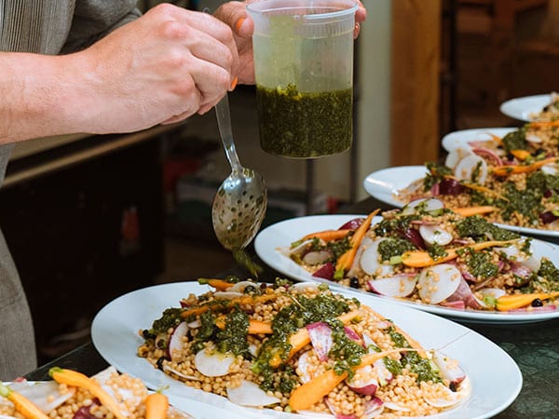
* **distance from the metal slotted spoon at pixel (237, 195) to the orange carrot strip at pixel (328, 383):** 26 cm.
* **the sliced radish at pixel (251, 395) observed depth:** 132 cm.
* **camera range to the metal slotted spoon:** 151 cm.
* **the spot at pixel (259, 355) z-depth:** 136 cm.
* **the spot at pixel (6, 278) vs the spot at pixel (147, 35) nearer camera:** The spot at pixel (147, 35).
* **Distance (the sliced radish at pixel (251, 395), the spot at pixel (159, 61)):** 30 cm.
